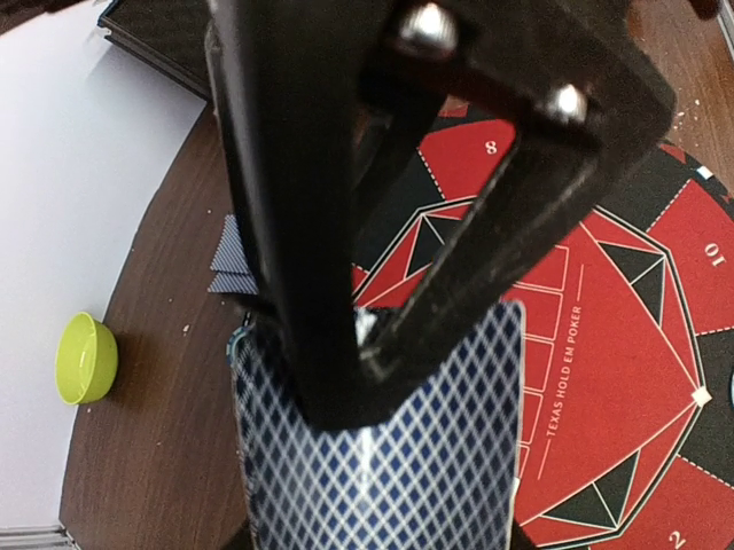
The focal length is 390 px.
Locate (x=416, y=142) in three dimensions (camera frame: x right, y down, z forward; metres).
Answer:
(0.011, -0.040, 0.103)

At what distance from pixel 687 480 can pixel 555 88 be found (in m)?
0.290

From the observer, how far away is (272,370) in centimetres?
6.1

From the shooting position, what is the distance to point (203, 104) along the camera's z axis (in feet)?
1.642

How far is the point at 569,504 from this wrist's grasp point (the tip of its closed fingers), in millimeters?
199

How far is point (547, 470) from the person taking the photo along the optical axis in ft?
0.737

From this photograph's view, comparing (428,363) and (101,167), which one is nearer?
(428,363)

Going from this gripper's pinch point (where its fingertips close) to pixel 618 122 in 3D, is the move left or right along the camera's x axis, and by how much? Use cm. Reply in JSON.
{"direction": "right", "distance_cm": 3.1}

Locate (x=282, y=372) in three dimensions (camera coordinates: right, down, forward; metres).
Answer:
(-0.016, 0.014, 0.061)

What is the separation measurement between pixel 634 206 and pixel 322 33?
316 mm

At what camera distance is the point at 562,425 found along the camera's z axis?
231 mm

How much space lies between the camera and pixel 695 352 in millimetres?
211

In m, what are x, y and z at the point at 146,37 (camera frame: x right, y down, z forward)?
(-0.260, -0.278, 0.316)

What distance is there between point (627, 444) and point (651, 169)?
8.76 inches

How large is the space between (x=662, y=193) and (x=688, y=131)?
8.9 cm

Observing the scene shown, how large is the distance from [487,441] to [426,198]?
280 mm

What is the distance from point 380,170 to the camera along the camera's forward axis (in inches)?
3.97

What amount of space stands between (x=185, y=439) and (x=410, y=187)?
1.054ft

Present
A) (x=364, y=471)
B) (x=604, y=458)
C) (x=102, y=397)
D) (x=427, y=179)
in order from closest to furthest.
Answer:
(x=364, y=471) < (x=604, y=458) < (x=427, y=179) < (x=102, y=397)

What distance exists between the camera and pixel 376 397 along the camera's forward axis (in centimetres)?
6.0

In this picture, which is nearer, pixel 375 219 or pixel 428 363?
pixel 428 363

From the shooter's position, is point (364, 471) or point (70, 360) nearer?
point (364, 471)

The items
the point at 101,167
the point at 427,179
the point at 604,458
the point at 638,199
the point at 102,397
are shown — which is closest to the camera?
the point at 604,458

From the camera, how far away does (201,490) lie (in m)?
0.303

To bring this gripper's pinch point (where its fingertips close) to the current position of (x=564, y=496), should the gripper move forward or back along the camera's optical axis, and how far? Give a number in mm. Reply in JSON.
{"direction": "forward", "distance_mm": 121}

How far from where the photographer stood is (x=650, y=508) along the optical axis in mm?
189

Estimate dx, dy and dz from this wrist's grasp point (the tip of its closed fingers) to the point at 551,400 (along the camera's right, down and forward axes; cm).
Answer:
(11.7, 2.6, 14.6)
